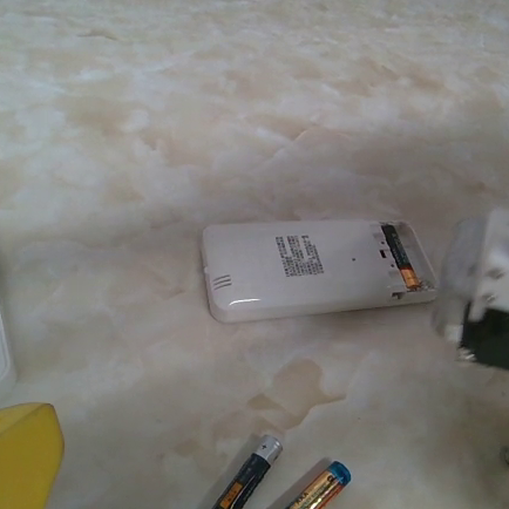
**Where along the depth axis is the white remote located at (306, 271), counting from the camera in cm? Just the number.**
23.5

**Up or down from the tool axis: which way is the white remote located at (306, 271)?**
down

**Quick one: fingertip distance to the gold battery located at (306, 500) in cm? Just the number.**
10.6

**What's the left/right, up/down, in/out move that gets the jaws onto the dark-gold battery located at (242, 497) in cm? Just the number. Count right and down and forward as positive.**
-1.8, 8.6, 4.8

